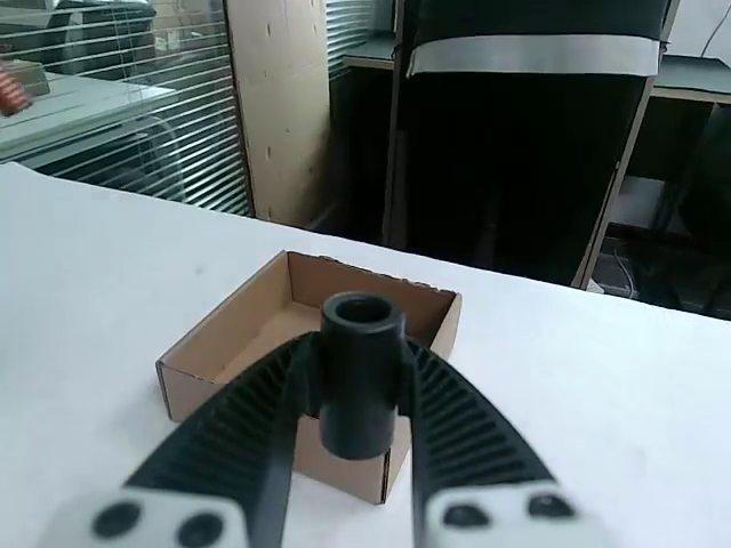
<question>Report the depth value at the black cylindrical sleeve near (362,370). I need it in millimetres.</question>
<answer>~121 mm</answer>
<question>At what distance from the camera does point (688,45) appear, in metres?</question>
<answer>~1.463 m</answer>
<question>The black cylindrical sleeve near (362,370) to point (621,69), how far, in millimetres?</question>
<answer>~765 mm</answer>
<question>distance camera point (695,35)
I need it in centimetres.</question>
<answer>~144.7 cm</answer>
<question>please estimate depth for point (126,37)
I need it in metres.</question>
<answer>~0.886 m</answer>
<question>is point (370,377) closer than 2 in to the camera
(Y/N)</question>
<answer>N</answer>
